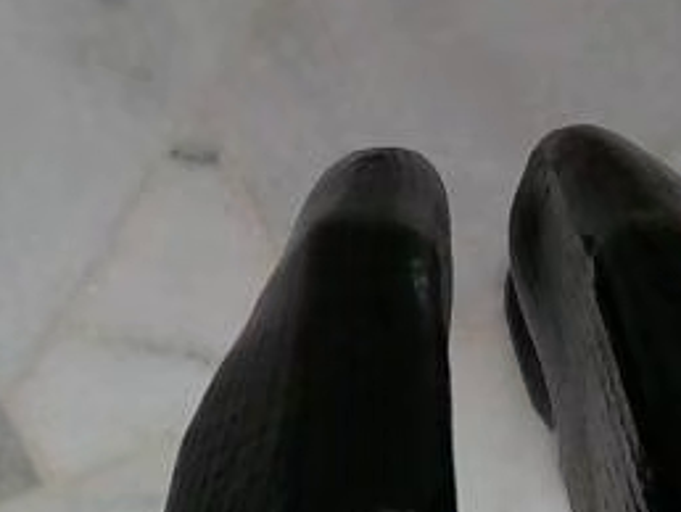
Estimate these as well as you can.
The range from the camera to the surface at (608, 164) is 8 cm.
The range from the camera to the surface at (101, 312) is 72 cm.
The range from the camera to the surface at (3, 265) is 73 cm.
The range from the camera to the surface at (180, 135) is 71 cm.
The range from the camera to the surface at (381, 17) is 69 cm.
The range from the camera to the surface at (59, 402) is 72 cm.
